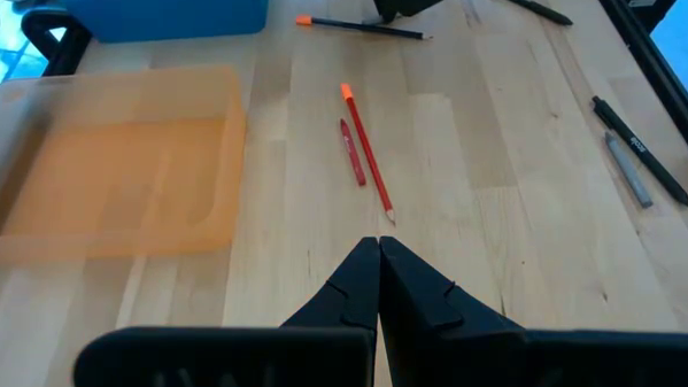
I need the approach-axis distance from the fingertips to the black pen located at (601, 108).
12.5 inches ahead.
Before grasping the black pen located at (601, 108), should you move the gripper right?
Yep.
